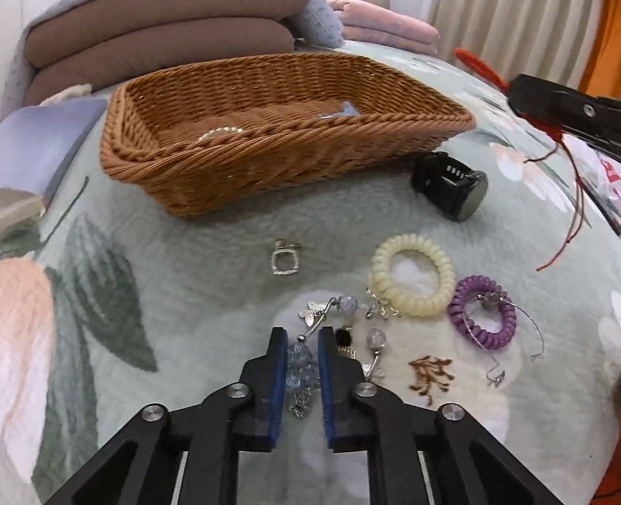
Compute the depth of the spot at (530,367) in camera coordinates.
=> 12.5 centimeters
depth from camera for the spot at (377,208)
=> 19.3 centimeters
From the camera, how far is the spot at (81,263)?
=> 13.3 centimeters
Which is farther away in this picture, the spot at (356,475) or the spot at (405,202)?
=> the spot at (405,202)
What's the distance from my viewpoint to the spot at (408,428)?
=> 6.0 centimeters
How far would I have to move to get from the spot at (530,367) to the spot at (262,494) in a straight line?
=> 16.8 centimeters
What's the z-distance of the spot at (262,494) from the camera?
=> 7.9 centimeters
